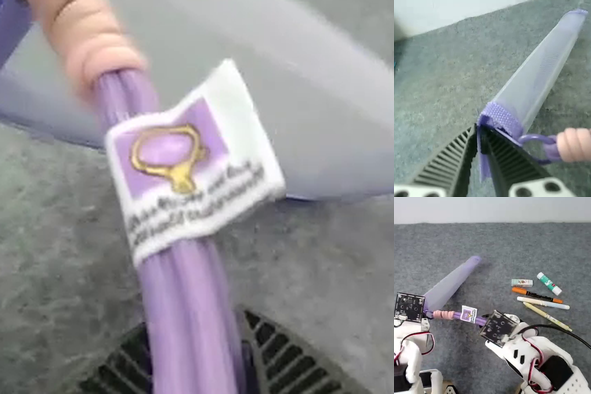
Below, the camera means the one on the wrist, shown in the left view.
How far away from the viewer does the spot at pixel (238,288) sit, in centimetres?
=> 31.5 centimetres
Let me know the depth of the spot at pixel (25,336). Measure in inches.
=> 10.9 inches
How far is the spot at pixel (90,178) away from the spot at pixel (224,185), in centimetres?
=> 22.8 centimetres
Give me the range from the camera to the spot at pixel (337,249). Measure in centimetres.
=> 34.3 centimetres
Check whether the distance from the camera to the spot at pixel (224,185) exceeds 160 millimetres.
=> Nope
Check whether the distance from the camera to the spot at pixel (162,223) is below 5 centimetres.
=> Nope
